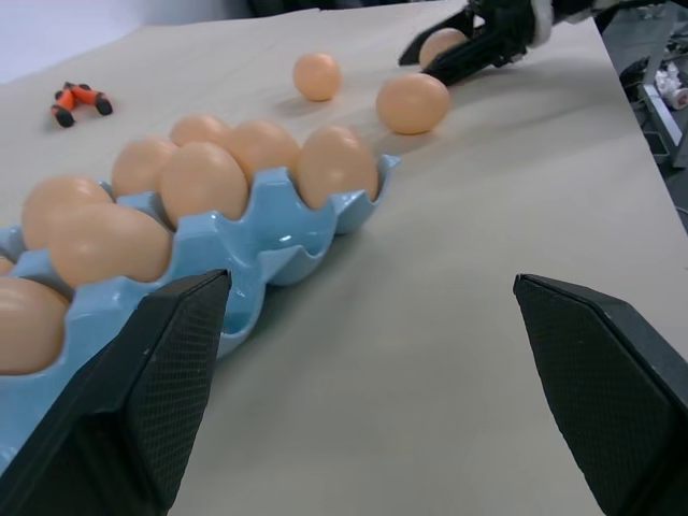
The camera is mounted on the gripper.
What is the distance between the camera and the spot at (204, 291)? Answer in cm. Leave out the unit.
8.7
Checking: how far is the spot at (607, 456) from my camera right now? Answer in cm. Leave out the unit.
6.9
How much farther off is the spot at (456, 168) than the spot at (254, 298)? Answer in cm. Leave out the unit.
10.4
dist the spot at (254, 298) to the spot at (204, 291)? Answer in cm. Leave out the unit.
8.3
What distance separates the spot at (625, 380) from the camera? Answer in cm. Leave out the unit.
6.5
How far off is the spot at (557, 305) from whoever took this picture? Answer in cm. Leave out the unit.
8.4
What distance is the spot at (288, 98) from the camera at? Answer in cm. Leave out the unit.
42.3
